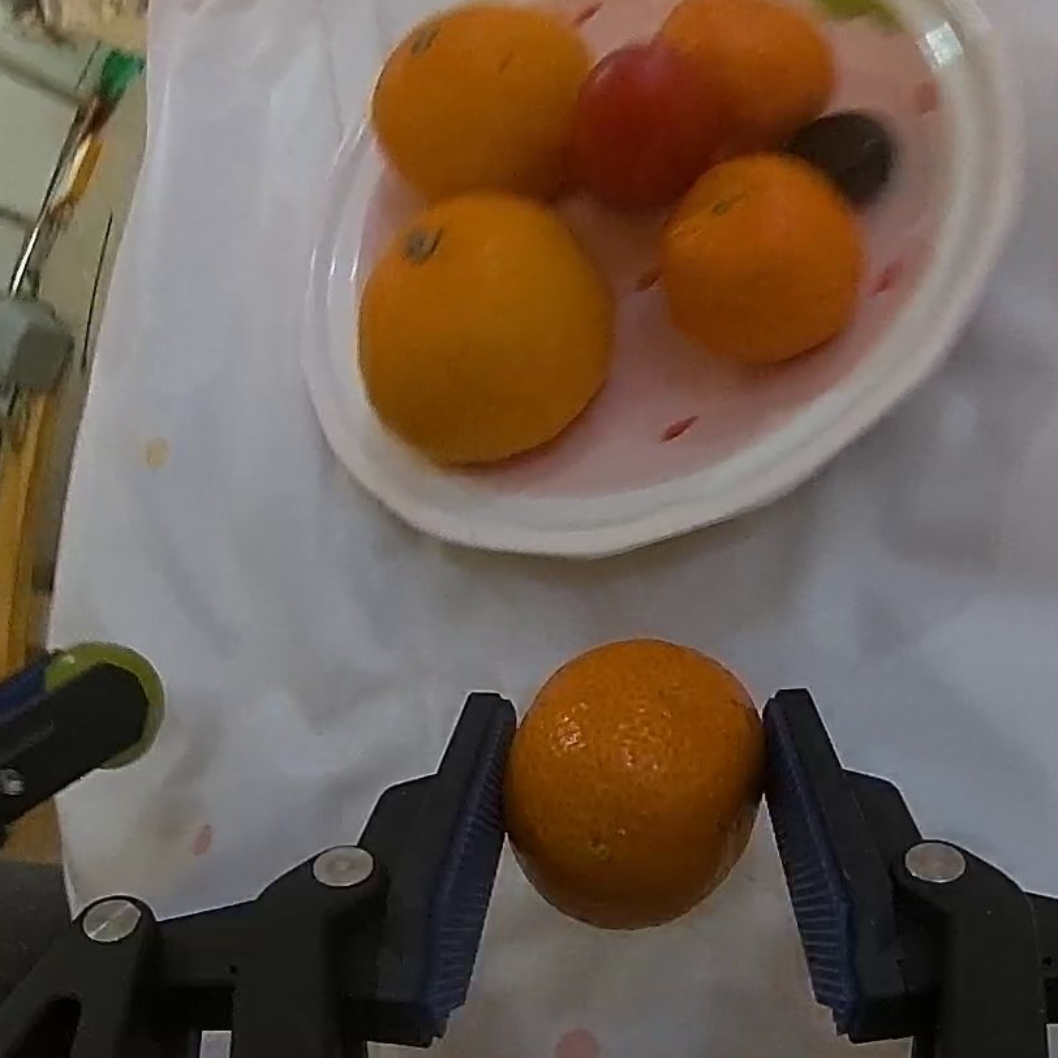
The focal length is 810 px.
Question: If the pink plate at (x=688, y=441) had to go to where the orange at (x=486, y=312) is, what would the move be in the camera's left/right, up/down and forward/back directions? Give it in cm.
Answer: Left: 4.1 cm, up: 2.5 cm, back: 1.9 cm.

Question: Can you confirm whether the orange at (x=486, y=312) is wider than 8.2 cm? (Y/N)
Answer: N.

